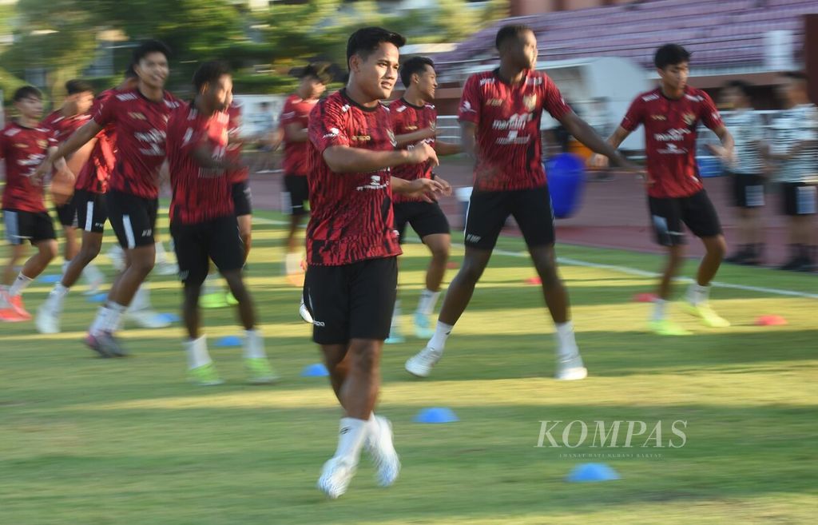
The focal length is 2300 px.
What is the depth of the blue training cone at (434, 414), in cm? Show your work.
Edges: (415, 417), (457, 417)
True size ≈ 23.5 cm
Size in pixels = 457 − 415 = 42 px
Distance from the camera = focal length × true size ÷ size in pixels = 2300 × 23.5 ÷ 42 = 1286.9 cm
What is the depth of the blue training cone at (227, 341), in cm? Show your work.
Edges: (215, 342), (242, 341)
True size ≈ 20.7 cm
Size in pixels = √((242 − 215)² + (342 − 341)²) = 27 px
Distance from the camera = focal length × true size ÷ size in pixels = 2300 × 20.7 ÷ 27 = 1763.3 cm
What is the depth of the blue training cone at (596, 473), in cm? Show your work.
Edges: (567, 476), (618, 474)
True size ≈ 23.3 cm
Size in pixels = √((618 − 567)² + (476 − 474)²) = 51 px
Distance from the camera = focal length × true size ÷ size in pixels = 2300 × 23.3 ÷ 51 = 1050.8 cm
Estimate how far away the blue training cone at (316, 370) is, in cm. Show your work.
Edges: (301, 372), (327, 371)
True size ≈ 17.6 cm
Size in pixels = √((327 − 301)² + (372 − 371)²) = 26 px
Distance from the camera = focal length × true size ÷ size in pixels = 2300 × 17.6 ÷ 26 = 1556.9 cm
